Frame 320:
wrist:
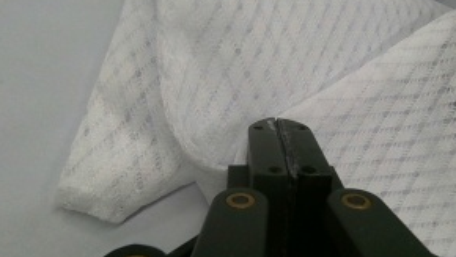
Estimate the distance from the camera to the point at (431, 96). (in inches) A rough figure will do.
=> 6 inches
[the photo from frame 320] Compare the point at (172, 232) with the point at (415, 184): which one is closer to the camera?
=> The point at (172, 232)
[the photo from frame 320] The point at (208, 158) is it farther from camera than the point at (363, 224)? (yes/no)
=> Yes
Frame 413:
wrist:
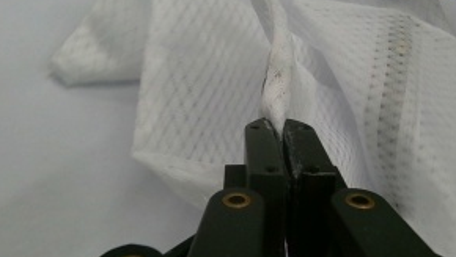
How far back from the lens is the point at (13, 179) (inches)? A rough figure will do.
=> 6 inches
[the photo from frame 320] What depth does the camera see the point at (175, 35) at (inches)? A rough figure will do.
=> 5 inches
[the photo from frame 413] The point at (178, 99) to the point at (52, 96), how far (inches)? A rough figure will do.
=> 3 inches
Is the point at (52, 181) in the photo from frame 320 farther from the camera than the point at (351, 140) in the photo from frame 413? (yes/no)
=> No
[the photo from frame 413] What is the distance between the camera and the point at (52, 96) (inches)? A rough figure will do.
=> 7 inches
